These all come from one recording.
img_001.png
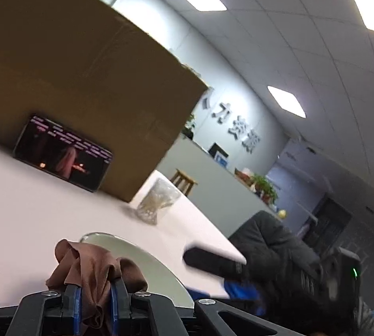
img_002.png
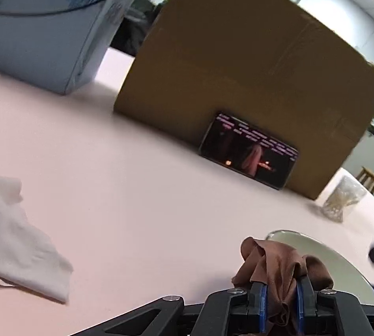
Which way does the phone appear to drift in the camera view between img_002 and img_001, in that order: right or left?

left

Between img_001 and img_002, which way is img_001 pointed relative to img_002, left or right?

right

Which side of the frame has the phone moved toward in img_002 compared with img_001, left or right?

right

